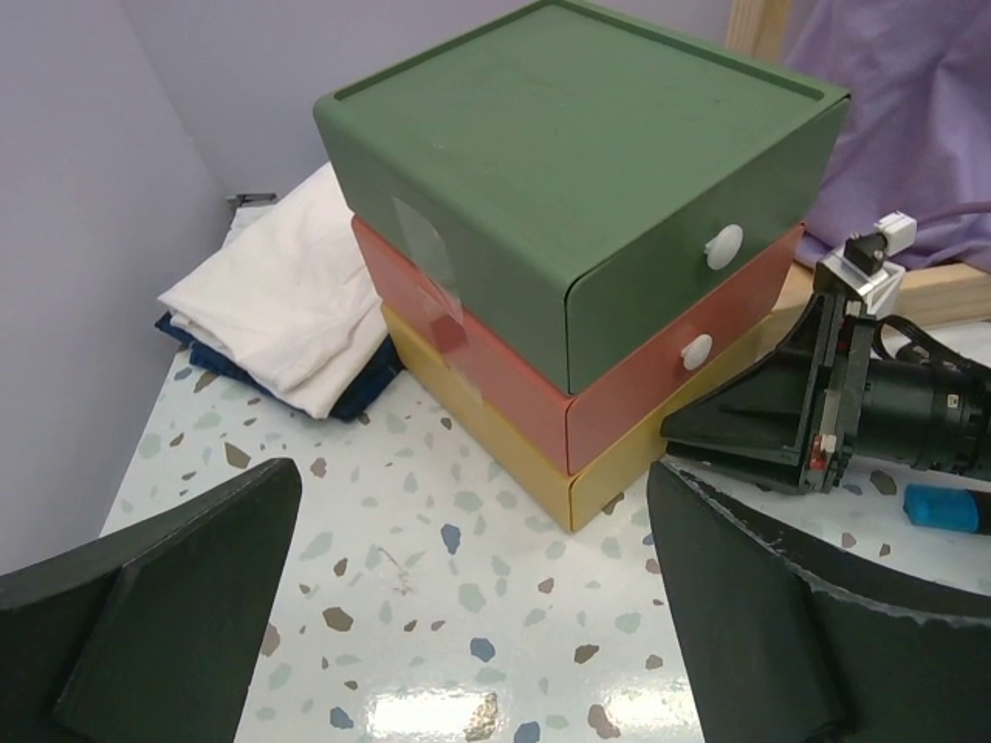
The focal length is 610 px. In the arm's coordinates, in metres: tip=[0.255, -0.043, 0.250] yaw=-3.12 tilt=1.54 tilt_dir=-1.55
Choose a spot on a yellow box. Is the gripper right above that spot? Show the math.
Yellow box: at (573, 499)
Spot straight below the gripper: (537, 699)
Gap right in the image: about 0.029 m
Gap up in the image: about 0.092 m
Image right, in the arm's axes = (cos(yaw), sin(yaw)) = (cos(-3.12), sin(-3.12)) = (-1.000, -0.022)
Image up, in the arm's axes = (-sin(yaw), cos(yaw)) = (0.022, -1.000)
Move = gap right * image right + gap up * image up = 0.029 * (-1.000, -0.022) + 0.092 * (0.022, -1.000) = (-0.027, -0.093) m
Goal = tip + move = (0.255, -0.043) + (-0.027, -0.093) = (0.228, -0.136) m
Distance to move = sqrt((-0.027)^2 + (-0.093)^2) = 0.097 m
Lined up (within 0.02 m)? 0.097 >= 0.02, so no
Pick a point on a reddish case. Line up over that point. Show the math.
Reddish case: at (573, 426)
Spot straight below the gripper: (537, 699)
Gap right in the image: about 0.030 m
Gap up in the image: about 0.089 m
Image right, in the arm's axes = (cos(yaw), sin(yaw)) = (cos(-3.12), sin(-3.12)) = (-1.000, -0.022)
Image up, in the arm's axes = (-sin(yaw), cos(yaw)) = (0.022, -1.000)
Move = gap right * image right + gap up * image up = 0.030 * (-1.000, -0.022) + 0.089 * (0.022, -1.000) = (-0.028, -0.090) m
Goal = tip + move = (0.255, -0.043) + (-0.028, -0.090) = (0.227, -0.133) m
Distance to move = sqrt((-0.028)^2 + (-0.090)^2) = 0.094 m
Lined up before moving (within 0.02 m)? 0.094 >= 0.02, so no
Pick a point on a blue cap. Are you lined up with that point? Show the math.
Blue cap: at (931, 506)
Spot straight below the gripper: (537, 699)
Gap right in the image: about 0.244 m
Gap up in the image: about 0.093 m
Image right, in the arm's axes = (cos(yaw), sin(yaw)) = (cos(-3.12), sin(-3.12)) = (-1.000, -0.022)
Image up, in the arm's axes = (-sin(yaw), cos(yaw)) = (0.022, -1.000)
Move = gap right * image right + gap up * image up = 0.244 * (-1.000, -0.022) + 0.093 * (0.022, -1.000) = (-0.242, -0.098) m
Goal = tip + move = (0.255, -0.043) + (-0.242, -0.098) = (0.013, -0.141) m
Distance to move = sqrt((-0.242)^2 + (-0.098)^2) = 0.261 m
Lined up (within 0.02 m)? 0.261 >= 0.02, so no
